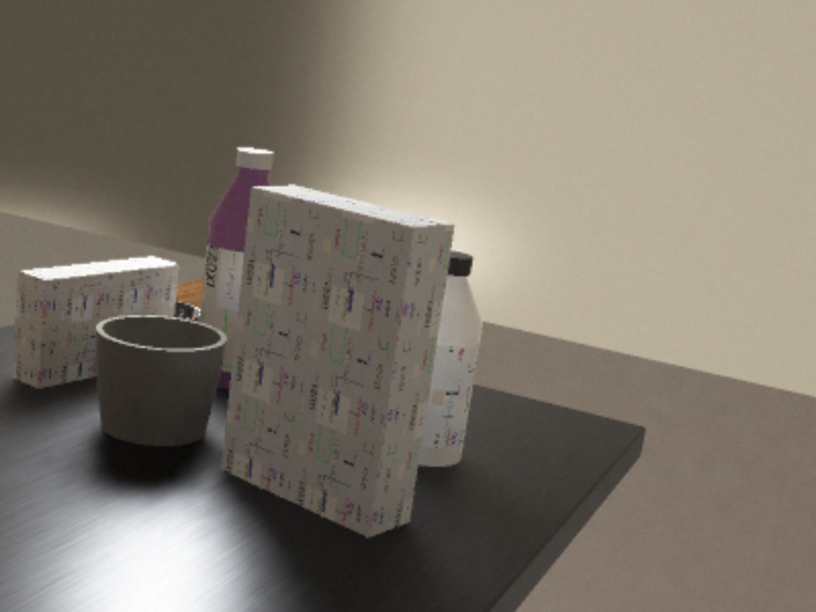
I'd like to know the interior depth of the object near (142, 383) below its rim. 7cm
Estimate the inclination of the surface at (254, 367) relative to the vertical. 0 degrees
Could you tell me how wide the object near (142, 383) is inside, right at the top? 9cm
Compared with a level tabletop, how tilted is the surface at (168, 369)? 86 degrees
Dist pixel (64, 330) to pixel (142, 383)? 14cm
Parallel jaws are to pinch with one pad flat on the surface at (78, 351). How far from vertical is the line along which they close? 90 degrees
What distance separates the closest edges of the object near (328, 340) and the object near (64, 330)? 20cm
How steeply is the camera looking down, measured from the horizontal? 12 degrees
